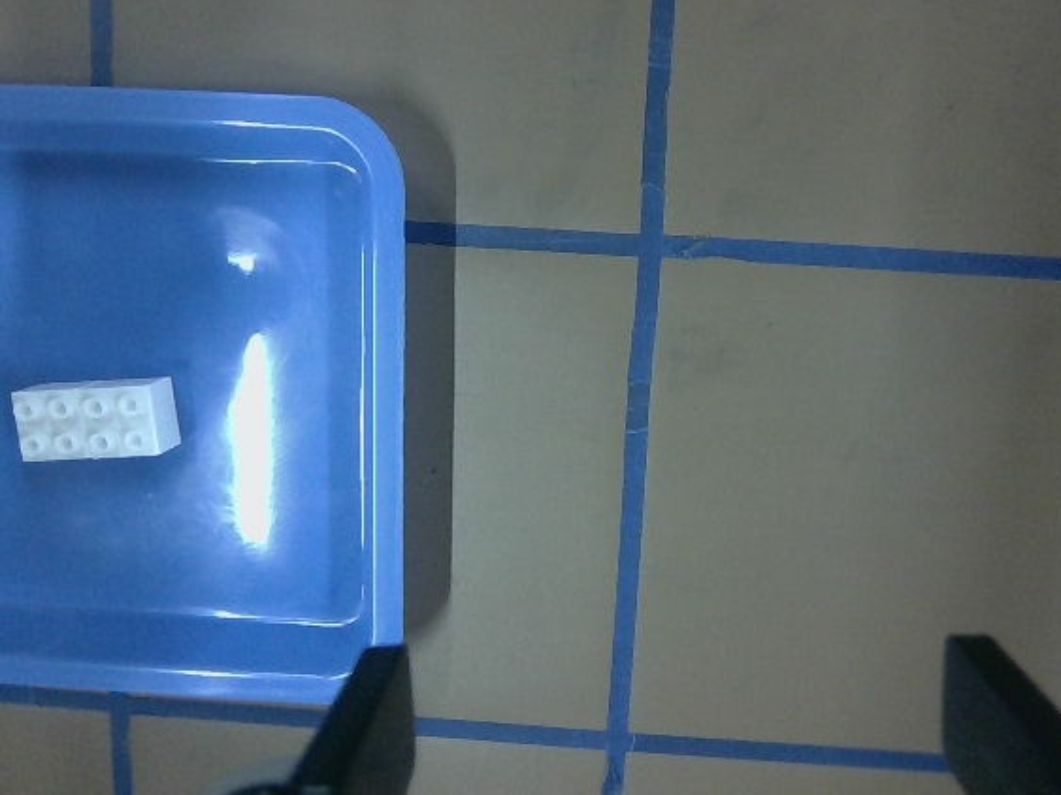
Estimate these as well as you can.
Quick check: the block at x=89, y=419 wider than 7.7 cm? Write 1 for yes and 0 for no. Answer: 0
